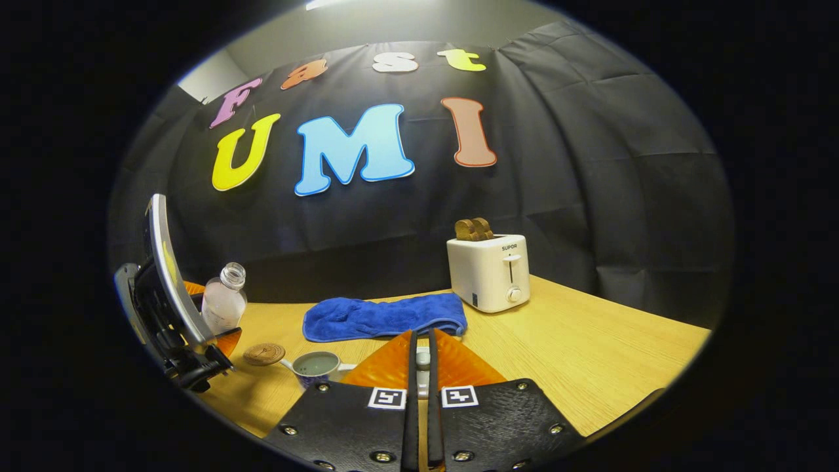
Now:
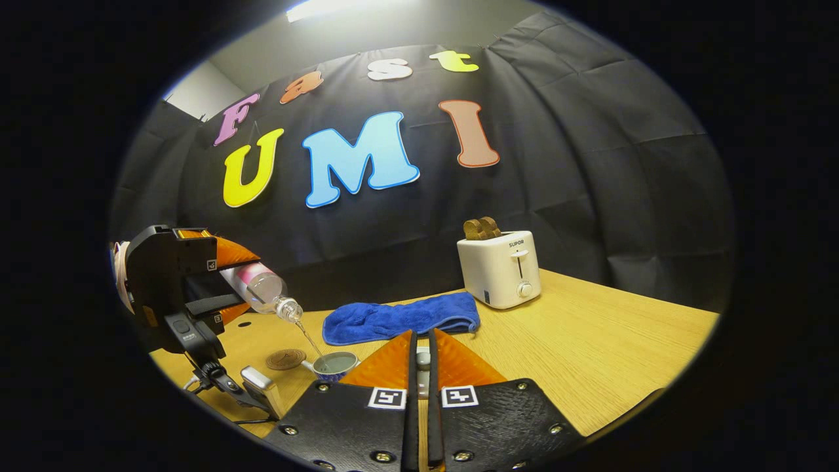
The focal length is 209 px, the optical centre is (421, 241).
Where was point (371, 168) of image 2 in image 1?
[365, 159]
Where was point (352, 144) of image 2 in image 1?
[348, 134]
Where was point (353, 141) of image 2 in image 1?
[349, 131]
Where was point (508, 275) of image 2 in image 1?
[499, 278]
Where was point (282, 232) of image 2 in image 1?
[267, 220]
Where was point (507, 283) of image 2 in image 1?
[496, 287]
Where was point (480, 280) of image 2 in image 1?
[468, 282]
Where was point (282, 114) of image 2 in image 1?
[282, 99]
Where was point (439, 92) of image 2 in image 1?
[443, 89]
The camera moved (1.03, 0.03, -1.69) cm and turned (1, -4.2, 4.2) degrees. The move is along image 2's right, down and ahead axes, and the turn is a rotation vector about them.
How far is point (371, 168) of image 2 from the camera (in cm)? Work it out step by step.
Match in image 1: (365, 159)
Lens distortion: too large to triangulate
Estimated depth ≈ 60.0 cm
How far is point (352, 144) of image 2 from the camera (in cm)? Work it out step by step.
Match in image 1: (348, 134)
Lens distortion: too large to triangulate
Estimated depth ≈ 60.5 cm
